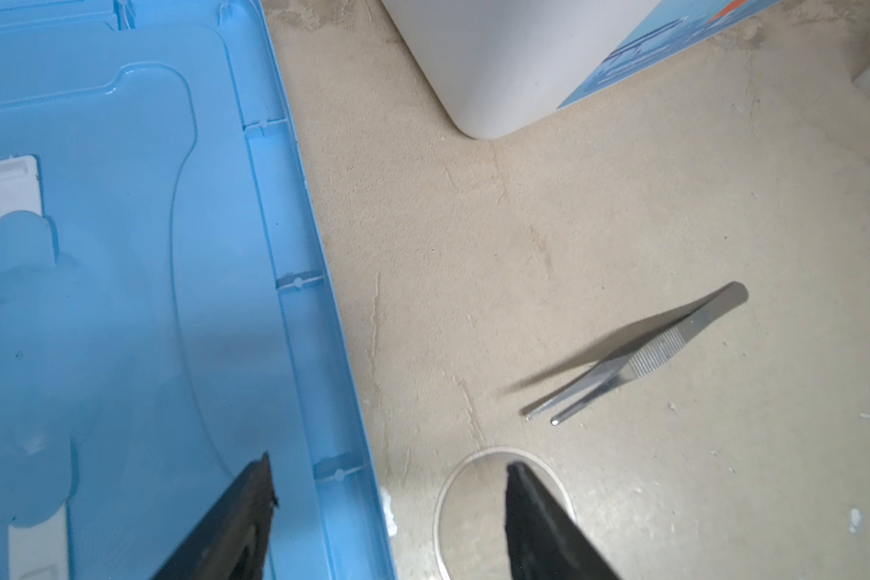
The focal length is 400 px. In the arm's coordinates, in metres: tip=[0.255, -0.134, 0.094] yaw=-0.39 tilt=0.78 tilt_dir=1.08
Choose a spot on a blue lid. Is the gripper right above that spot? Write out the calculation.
Blue lid: pixel (92, 346)
Spot straight below the gripper: (366, 452)
Gap right in the image ≈ -0.112 m
Gap up in the image ≈ 0.038 m
Image right, in the arm's axes = (cos(yaw), sin(yaw)) = (cos(-0.39), sin(-0.39)) = (0.925, -0.380)
Image up, in the arm's axes = (-sin(yaw), cos(yaw)) = (0.380, 0.925)
Move = gap right · image right + gap up · image up = -0.112 · (0.925, -0.380) + 0.038 · (0.380, 0.925) = (-0.089, 0.078) m
Goal = tip + move = (0.255, -0.134) + (-0.089, 0.078) = (0.166, -0.056) m
Distance to move = √((-0.089)² + 0.078²) = 0.118 m
Lined up (within 0.02 m)? 0.118 ≥ 0.02, so no
